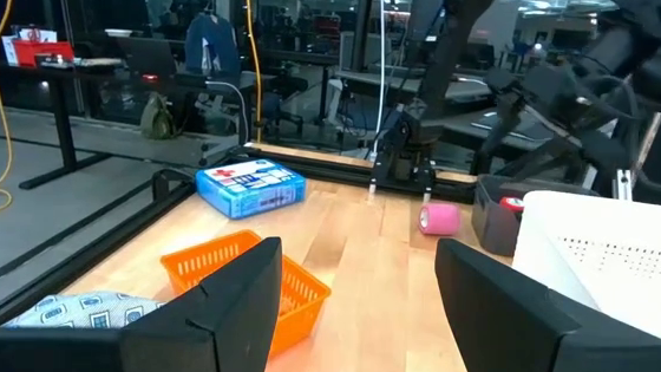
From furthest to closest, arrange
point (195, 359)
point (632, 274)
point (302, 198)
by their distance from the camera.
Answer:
point (302, 198) → point (632, 274) → point (195, 359)

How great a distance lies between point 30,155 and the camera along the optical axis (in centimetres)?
295.5

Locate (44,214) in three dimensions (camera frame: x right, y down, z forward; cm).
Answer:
(-166.8, 16.5, 215.9)

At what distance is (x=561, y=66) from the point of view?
470mm

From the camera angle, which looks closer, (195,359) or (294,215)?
(195,359)

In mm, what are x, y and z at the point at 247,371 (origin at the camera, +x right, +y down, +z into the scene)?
(-17, 37, 75)

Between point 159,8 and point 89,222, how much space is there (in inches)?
90.54

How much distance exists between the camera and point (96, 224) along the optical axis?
2120mm

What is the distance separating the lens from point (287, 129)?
3.515 metres

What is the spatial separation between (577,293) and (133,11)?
4151mm

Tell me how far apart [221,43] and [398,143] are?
2.493 metres

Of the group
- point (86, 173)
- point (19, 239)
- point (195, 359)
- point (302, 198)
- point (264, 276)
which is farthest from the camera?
point (86, 173)

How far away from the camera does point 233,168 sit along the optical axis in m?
0.758

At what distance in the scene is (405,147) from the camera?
2.528 feet

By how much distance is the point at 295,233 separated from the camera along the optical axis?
0.635m

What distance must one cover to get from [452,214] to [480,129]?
58.3cm

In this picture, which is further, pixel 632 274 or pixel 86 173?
pixel 86 173

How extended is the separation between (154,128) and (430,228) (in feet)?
11.374

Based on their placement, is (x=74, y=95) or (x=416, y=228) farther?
(x=74, y=95)

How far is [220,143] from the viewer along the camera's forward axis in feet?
11.618

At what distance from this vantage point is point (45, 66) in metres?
2.167

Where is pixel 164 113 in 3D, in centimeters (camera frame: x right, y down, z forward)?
(-153.4, -66.5, 348.5)

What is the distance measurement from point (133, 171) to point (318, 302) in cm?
288.3
